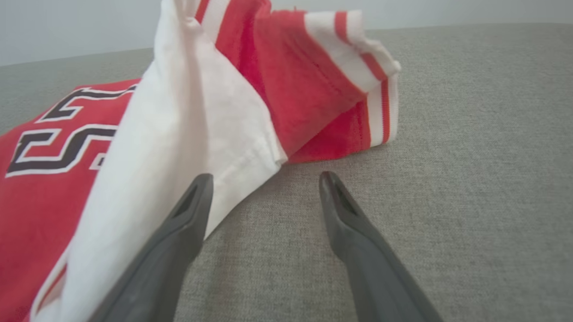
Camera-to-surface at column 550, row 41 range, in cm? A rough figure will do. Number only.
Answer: 26
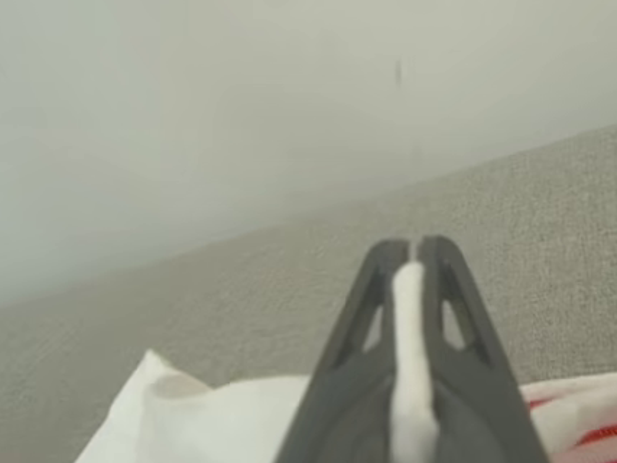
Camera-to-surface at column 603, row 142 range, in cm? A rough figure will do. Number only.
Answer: 31
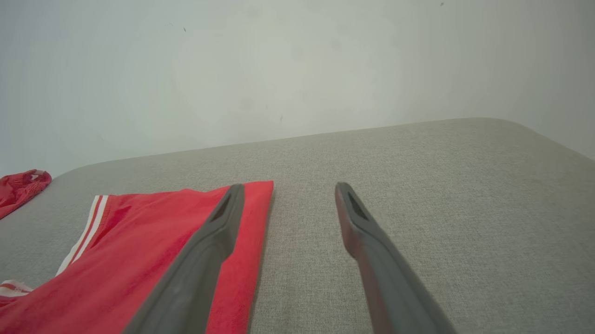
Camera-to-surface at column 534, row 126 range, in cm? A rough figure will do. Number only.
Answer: 55
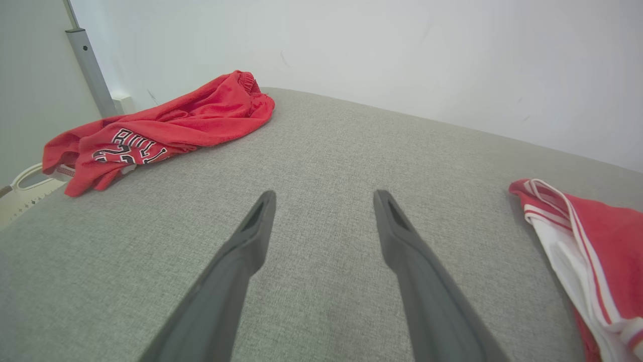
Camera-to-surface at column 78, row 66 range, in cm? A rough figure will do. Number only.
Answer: 65
